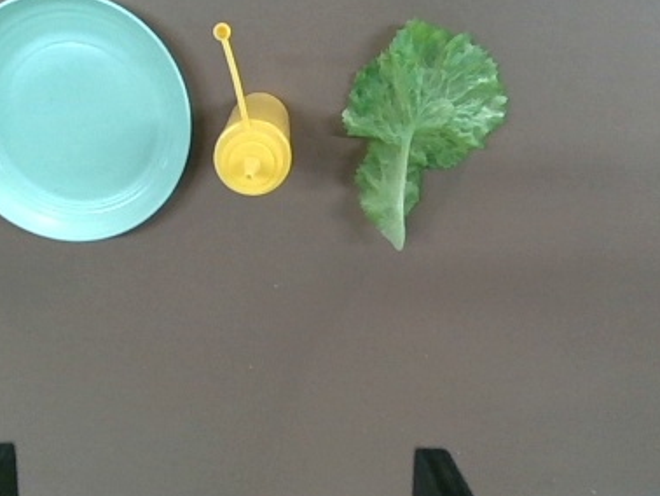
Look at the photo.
Seen from the camera, which is farther off, the surface at <259, 182> or the surface at <105, 280>?
=> That's the surface at <105, 280>.
So how far away from us is the surface at <646, 341> in this picture? Use inches.
=> Its depth is about 24.5 inches.
Compute the norm of the vector from the surface at <25, 238> to the surface at <467, 224>. Use inches.
=> Around 15.0 inches.
Depth reading at the surface at <367, 35>? Use inches.
=> Its depth is about 20.7 inches.
